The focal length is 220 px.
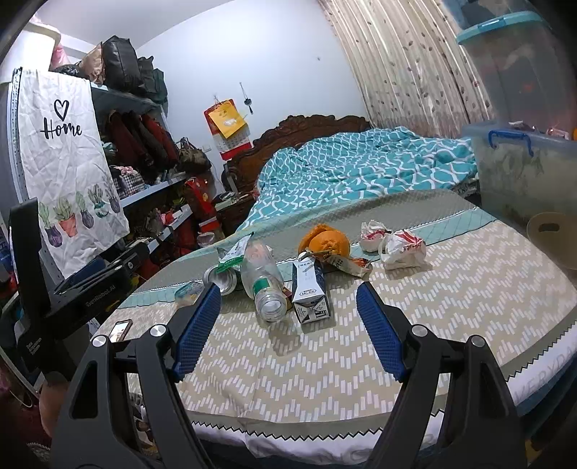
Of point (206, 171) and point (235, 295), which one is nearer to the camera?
point (235, 295)

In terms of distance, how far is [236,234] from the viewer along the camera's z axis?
83.4 cm

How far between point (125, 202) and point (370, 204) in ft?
4.604

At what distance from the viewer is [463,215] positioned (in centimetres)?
38.6

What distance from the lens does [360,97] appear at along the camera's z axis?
2.211 m

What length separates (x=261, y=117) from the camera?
2274 mm

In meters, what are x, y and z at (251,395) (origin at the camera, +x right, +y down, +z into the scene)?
(-0.044, 0.197, 0.212)

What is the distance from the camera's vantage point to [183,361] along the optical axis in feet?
0.204

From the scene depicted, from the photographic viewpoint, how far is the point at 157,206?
67.50 inches

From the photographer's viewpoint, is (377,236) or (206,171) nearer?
(377,236)

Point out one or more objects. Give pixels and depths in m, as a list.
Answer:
- phone [120,329]: 0.413 m
- patterned mattress [451,289]: 0.246 m

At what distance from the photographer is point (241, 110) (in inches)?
87.85

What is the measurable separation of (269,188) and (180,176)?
40.65 inches

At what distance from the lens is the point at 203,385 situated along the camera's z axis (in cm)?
24.0

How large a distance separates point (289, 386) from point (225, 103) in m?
2.656

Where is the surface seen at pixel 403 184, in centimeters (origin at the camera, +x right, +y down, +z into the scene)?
(40.4, -16.5, 69.4)

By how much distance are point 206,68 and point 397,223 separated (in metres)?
2.772

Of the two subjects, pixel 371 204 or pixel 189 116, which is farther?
pixel 189 116
